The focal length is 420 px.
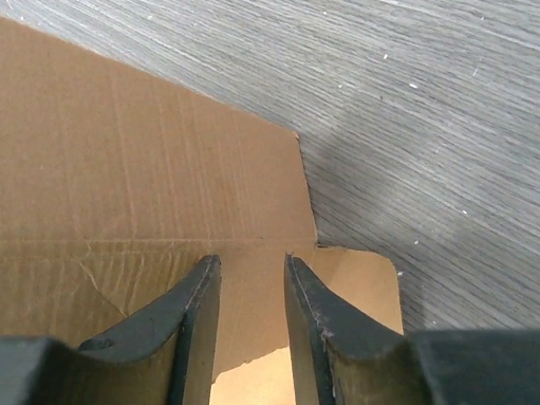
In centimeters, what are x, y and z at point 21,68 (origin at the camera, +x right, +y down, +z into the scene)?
(-6.6, -3.6, 10.7)

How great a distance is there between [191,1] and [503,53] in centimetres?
19.7

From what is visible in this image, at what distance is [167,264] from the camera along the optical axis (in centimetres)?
13.5

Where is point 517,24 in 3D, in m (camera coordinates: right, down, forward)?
(0.105, -0.075, 0.180)

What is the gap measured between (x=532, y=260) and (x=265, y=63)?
0.558ft

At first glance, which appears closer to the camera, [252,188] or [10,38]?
[10,38]

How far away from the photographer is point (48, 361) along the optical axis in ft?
0.11

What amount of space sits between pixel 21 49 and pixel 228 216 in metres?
0.09

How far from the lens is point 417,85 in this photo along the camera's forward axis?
201mm

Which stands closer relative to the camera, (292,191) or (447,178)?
(447,178)

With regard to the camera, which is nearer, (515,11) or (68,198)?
(68,198)

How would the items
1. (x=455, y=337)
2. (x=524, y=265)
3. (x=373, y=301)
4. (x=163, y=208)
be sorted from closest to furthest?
(x=455, y=337)
(x=163, y=208)
(x=524, y=265)
(x=373, y=301)

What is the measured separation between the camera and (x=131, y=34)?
31.4 centimetres

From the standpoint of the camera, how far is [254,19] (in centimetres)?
25.3

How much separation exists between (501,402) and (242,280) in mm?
145

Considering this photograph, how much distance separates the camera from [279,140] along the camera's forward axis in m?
0.22

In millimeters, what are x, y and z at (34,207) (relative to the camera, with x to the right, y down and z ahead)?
(-59, 1, 101)

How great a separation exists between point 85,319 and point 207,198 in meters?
0.06

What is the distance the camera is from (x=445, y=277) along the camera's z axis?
0.19 m

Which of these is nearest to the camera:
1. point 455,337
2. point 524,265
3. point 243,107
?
point 455,337

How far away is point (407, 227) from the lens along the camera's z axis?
20.1 cm

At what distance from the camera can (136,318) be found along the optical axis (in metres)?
0.09

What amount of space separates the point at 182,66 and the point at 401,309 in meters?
0.21
